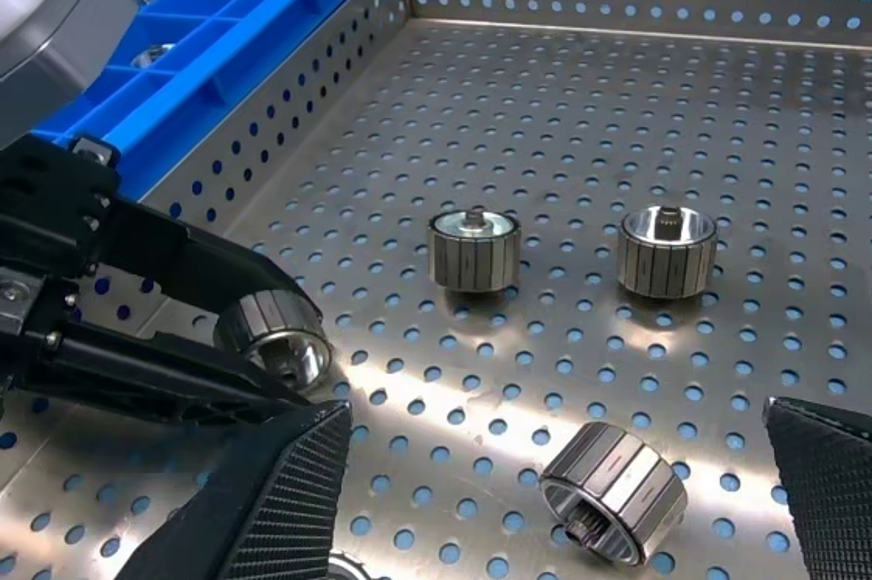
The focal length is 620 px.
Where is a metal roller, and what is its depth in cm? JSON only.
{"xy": [667, 244], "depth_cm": 23.9}
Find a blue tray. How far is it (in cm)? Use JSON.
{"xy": [140, 120], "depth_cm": 26.0}
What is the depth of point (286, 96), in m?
0.336
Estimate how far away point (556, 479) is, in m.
0.175
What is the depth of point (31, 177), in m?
0.172
